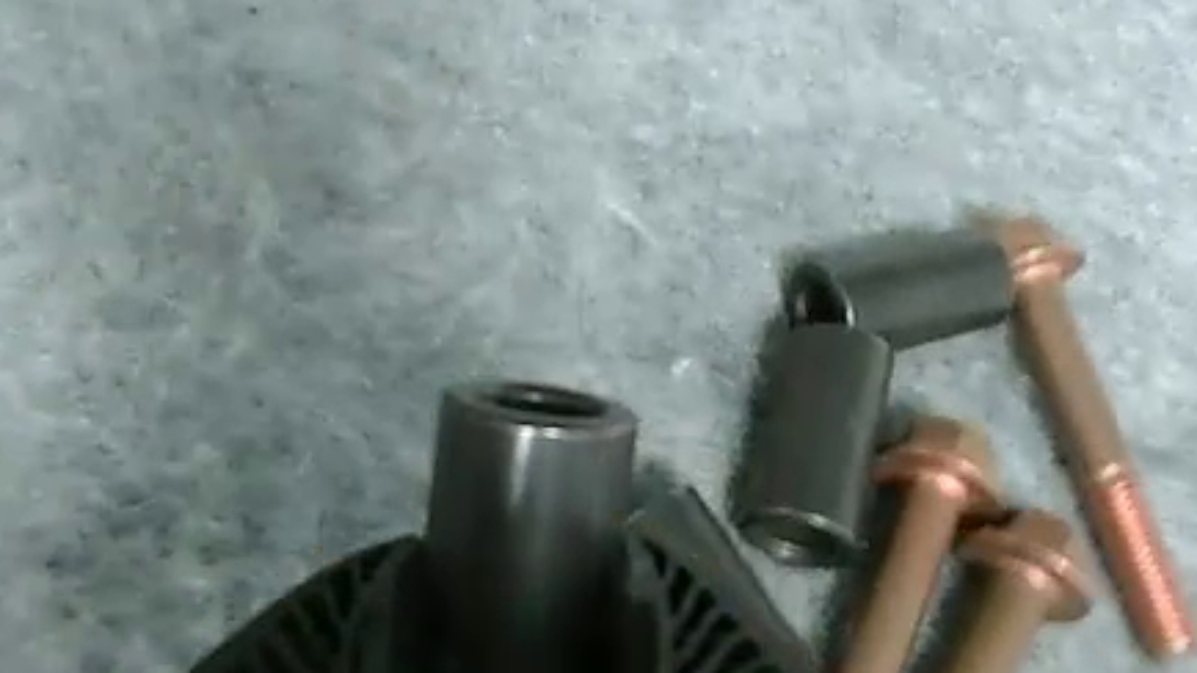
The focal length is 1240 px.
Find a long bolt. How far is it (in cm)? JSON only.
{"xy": [944, 464], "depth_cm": 19.1}
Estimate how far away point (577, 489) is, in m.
0.114
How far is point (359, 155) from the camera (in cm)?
20.6
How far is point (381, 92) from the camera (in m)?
0.214
